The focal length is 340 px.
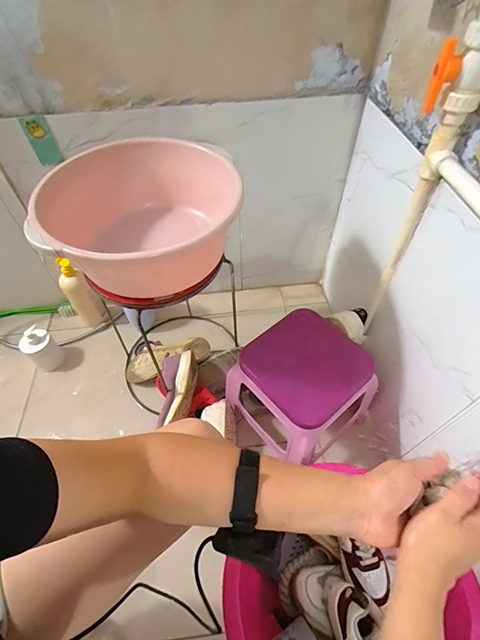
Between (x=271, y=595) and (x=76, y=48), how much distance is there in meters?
1.154

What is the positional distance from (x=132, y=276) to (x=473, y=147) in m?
0.542

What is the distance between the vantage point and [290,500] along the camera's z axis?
328mm

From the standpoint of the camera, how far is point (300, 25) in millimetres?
699

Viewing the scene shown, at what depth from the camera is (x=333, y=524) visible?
1.074ft

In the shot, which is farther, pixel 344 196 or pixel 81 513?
pixel 344 196

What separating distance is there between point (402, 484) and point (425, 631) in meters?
0.110

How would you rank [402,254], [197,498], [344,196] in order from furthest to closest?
1. [344,196]
2. [402,254]
3. [197,498]

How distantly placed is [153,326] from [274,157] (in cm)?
61.9

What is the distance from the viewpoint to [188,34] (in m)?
0.636

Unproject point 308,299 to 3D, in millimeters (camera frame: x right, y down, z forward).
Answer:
(236, -72, 1160)

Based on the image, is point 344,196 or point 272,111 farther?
point 344,196

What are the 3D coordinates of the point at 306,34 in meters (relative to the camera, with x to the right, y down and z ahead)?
(0.141, -0.606, 0.715)

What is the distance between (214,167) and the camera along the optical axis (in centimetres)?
66.2

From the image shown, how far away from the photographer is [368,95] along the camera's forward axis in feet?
2.475

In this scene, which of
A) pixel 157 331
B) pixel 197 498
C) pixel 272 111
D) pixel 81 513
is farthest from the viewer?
pixel 157 331

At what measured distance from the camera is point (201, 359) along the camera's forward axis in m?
0.956

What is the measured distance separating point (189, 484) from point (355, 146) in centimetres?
84.7

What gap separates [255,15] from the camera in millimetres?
664

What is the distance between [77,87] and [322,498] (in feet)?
3.008

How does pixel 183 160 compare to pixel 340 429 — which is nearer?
pixel 183 160

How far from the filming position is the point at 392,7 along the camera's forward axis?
632 mm

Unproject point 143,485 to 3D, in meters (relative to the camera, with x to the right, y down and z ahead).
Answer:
(-0.090, 0.154, 0.313)
